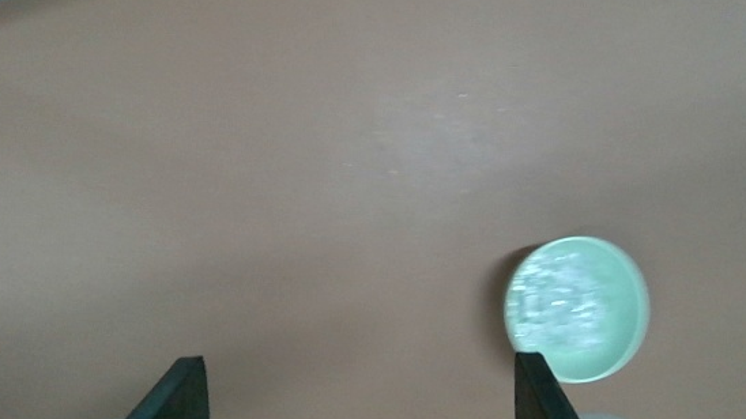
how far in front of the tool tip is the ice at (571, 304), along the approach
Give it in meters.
about 0.339m
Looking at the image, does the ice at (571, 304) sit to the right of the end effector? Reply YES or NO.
YES
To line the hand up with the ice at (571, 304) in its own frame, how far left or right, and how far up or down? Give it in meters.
right 0.185m, then down 0.110m
